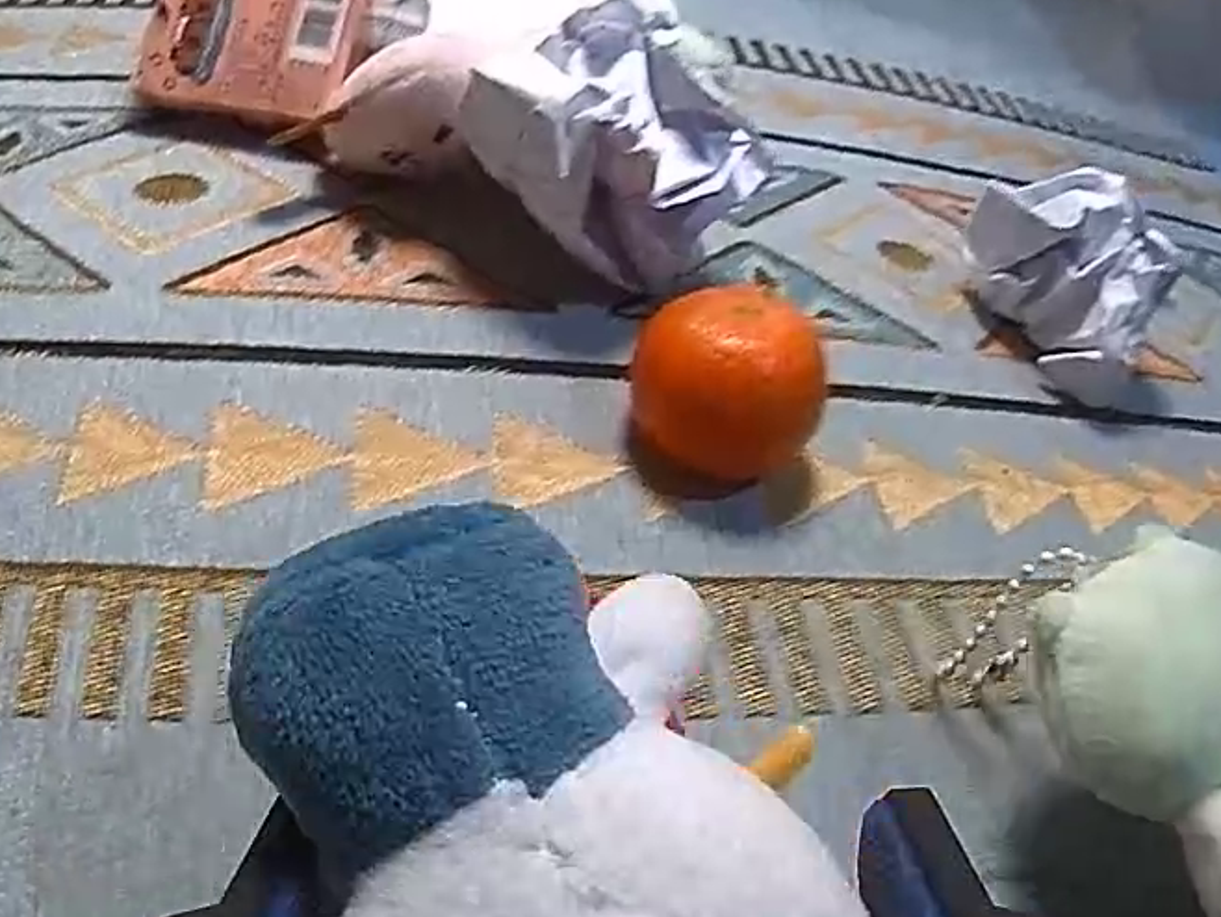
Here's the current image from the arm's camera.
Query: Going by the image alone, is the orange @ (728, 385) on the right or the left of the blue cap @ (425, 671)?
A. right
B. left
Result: A
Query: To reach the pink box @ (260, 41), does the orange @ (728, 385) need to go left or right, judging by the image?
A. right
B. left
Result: B
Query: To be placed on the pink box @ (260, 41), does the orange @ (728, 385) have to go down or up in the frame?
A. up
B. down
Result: A
